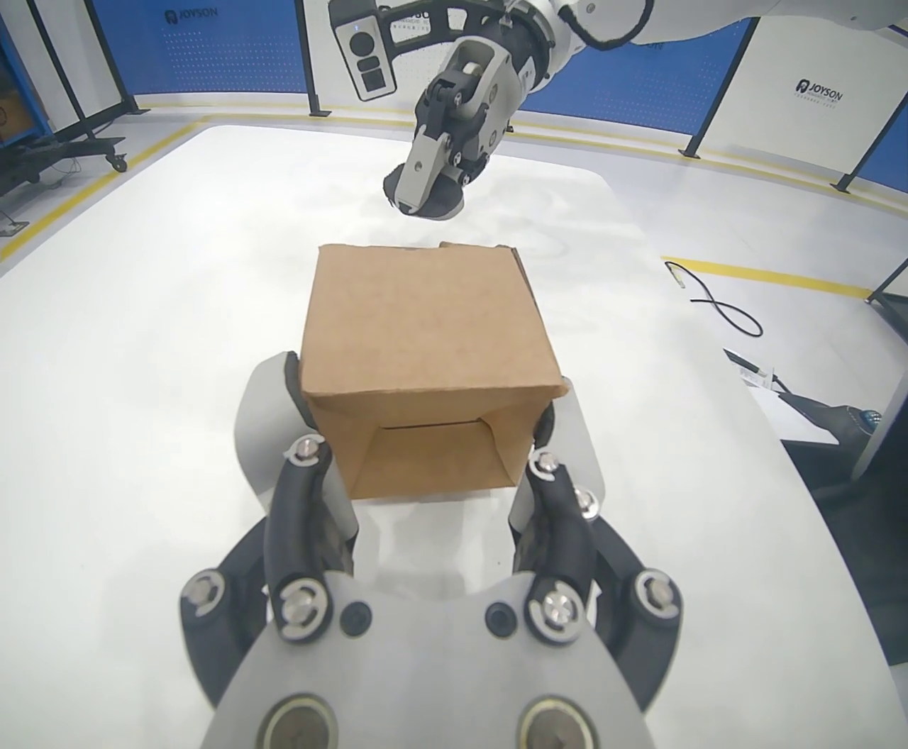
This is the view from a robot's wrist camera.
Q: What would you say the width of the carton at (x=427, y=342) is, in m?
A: 0.076 m
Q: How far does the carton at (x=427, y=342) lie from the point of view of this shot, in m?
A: 0.104 m
